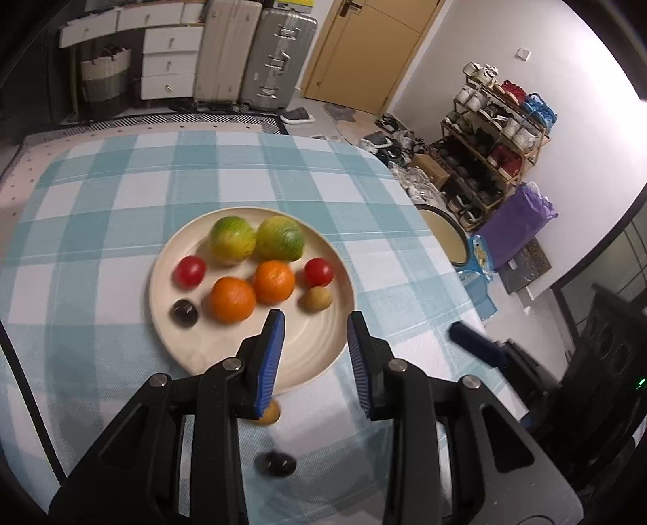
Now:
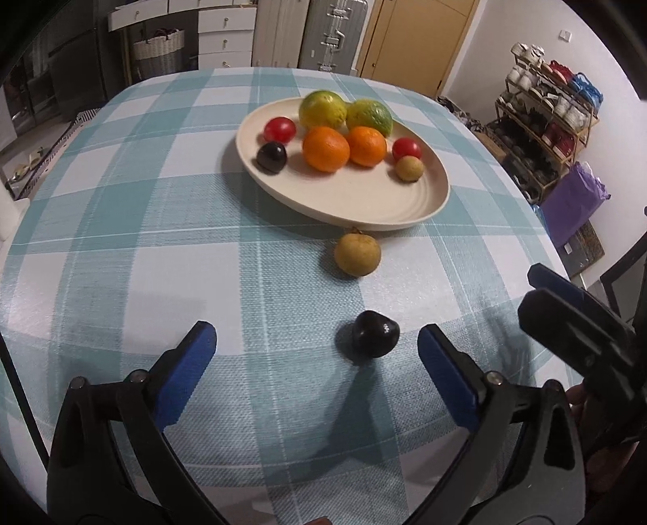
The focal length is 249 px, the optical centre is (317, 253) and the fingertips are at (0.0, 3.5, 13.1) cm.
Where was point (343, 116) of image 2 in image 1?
[252, 249]
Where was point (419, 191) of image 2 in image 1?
[327, 319]
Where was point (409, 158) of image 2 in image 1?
[317, 291]
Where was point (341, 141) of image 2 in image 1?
[246, 293]
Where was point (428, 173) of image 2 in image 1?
[338, 296]
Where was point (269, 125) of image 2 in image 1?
[180, 267]
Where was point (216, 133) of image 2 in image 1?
[133, 260]
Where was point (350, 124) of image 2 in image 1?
[260, 253]
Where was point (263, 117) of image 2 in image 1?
[176, 248]
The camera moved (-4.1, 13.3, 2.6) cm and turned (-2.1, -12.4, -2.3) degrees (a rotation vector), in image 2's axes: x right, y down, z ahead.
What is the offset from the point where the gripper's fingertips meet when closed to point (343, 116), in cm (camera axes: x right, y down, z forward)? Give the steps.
Same point in image 1: (252, 249)
Lens distortion: too large to triangulate
Estimated depth ≈ 24.1 cm
Right of the camera ≈ 2.9 cm
Down from the camera ≈ -14.9 cm
Offset = (right, down, depth) - fingertips = (2.9, -14.9, 24.1) - (0.0, 3.5, 13.1) = (2.9, -18.4, 11.0) cm
Is that point where the fingertips would close? no
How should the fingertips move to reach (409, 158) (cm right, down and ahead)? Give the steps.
Same point in image 1: (317, 291)
Lens distortion: too large to triangulate
Estimated depth ≈ 23.5 cm
Right of the camera ≈ 9.6 cm
Down from the camera ≈ -9.9 cm
Offset = (right, down, depth) - fingertips = (9.6, -9.9, 23.5) - (0.0, 3.5, 13.1) = (9.6, -13.4, 10.4) cm
Is that point where the fingertips would close? no
